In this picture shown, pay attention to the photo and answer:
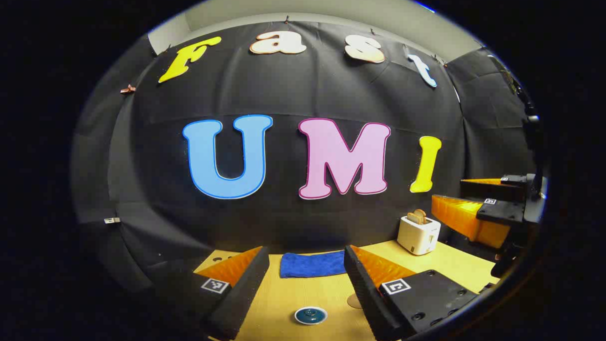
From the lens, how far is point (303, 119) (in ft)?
1.72

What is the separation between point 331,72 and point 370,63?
0.23m

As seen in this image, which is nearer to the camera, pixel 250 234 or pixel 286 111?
pixel 286 111

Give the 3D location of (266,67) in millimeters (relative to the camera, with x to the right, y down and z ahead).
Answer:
(-143, -457, 492)

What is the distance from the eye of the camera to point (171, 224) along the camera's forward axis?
50.1cm

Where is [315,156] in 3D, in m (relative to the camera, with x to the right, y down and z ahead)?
(0.042, -0.053, 0.541)

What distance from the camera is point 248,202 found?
542 millimetres

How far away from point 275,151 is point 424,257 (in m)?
0.80

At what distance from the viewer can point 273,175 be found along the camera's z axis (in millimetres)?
538

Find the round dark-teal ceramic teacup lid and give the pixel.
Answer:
(310,316)

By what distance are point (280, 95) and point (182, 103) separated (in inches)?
15.87

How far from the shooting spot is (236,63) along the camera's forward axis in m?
0.47

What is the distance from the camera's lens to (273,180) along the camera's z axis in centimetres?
54.1

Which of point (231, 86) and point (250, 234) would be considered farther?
point (250, 234)

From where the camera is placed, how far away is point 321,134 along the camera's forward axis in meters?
0.53

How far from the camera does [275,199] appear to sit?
0.55m

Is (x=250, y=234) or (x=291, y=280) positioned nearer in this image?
(x=291, y=280)

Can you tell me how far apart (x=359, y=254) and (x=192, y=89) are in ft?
2.48

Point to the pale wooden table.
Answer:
(328, 332)
